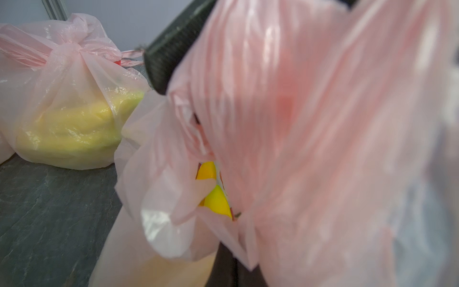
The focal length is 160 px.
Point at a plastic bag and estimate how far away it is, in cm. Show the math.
Location: (70, 98)
Edge pixels: (75, 14), (75, 168)
Size in the image = 168 − 14 = 154 px
True size ≈ 23.8 cm
Depth = focal length × true size ÷ size in the image = 160 × 23.8 ÷ 154 = 24.7 cm
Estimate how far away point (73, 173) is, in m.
0.274
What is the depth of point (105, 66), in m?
0.267
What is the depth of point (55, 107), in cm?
22.4
